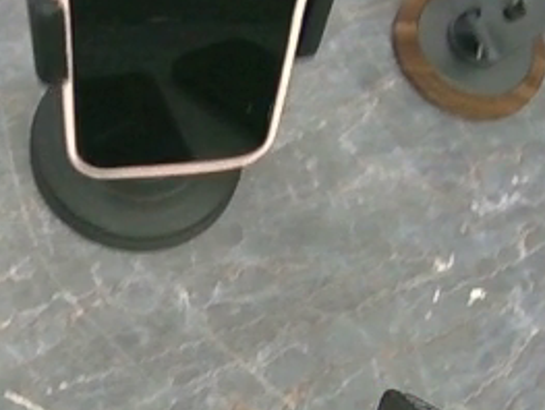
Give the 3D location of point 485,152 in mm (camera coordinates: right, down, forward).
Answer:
(120, -28, 493)

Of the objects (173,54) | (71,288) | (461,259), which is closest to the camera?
(173,54)

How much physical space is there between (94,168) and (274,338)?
162 millimetres

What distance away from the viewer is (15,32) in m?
0.445

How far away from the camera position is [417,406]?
0.135 m

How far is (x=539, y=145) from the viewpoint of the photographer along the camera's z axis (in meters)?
0.504

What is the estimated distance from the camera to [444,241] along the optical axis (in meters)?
0.465

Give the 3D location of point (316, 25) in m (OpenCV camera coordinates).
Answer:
(0.013, -0.056, 0.271)

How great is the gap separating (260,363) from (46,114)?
0.550 feet

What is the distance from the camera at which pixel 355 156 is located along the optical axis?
0.470 m

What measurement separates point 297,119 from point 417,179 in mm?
75

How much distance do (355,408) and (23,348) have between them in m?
0.171

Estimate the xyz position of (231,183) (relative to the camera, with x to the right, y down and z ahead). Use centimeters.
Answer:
(-2.2, -1.1, 43.0)

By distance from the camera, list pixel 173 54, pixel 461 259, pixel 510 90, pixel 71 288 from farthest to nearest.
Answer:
pixel 510 90 > pixel 461 259 > pixel 71 288 > pixel 173 54

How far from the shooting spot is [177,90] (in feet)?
0.904

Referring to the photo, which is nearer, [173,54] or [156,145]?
[173,54]

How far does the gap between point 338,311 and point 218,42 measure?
0.680 ft

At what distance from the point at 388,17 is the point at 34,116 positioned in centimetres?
22.1

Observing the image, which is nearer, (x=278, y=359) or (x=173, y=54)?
(x=173, y=54)

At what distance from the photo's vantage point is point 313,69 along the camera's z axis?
1.590 feet

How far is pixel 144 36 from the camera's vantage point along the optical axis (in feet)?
0.834

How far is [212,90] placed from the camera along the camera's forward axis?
0.918 ft

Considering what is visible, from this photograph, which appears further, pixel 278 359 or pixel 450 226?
pixel 450 226
